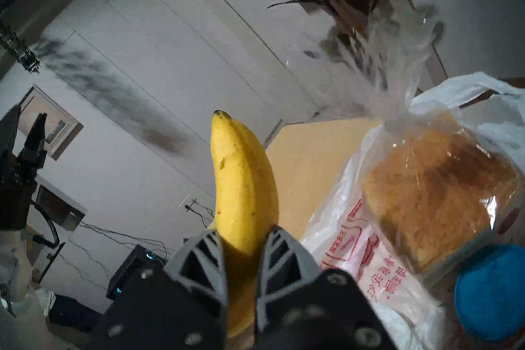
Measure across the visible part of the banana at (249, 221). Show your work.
Physical size ≈ 3.2 cm
Edge pixels: (215, 224), (277, 220)
Size in pixels = √((277 - 215)² + (224 - 220)²) = 62 px
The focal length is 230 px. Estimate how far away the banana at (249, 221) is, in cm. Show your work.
Distance from the camera = focal length × physical size / size in pixels = 230 × 3.2 / 62 = 11.9 cm
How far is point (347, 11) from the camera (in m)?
1.07
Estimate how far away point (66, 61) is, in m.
1.83
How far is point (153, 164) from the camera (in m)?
2.24
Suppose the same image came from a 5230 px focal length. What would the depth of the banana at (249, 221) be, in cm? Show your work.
Distance from the camera = focal length × physical size / size in pixels = 5230 × 3.2 / 62 = 269.9 cm
